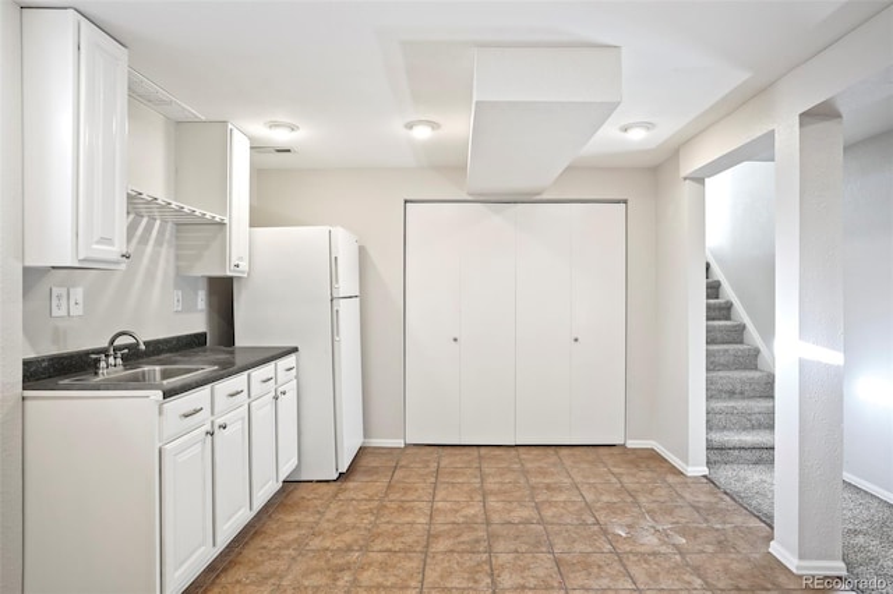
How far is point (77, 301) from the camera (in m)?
2.340
